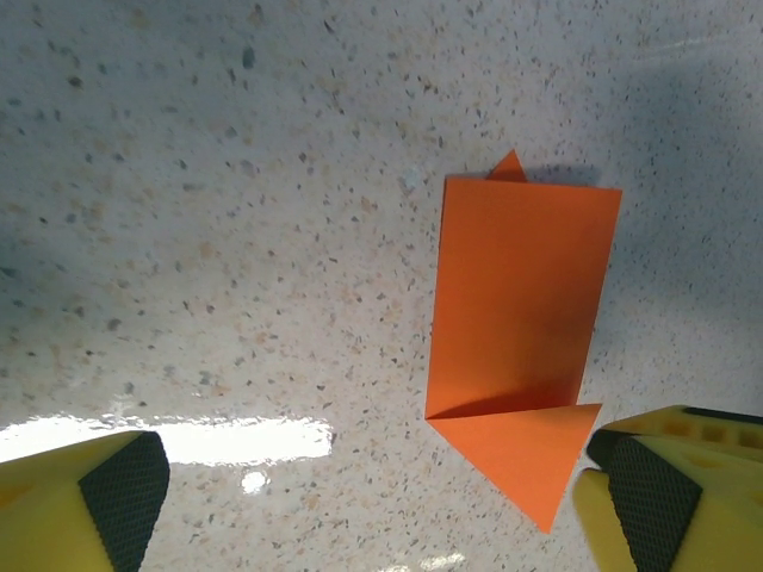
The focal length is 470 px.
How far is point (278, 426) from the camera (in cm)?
15.2
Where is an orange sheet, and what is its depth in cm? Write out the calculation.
Pixel: (522, 244)
Edge pixels: (502, 491), (533, 184)
Apparent size = √((533 - 502)² + (491 - 184)²) = 309 px
Physical size ≈ 14.5 cm
Distance from the camera = focal length · physical size / apparent size = 470 · 14.5 / 309 = 22.1 cm
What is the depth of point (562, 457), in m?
0.217
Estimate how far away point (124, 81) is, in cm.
10.8
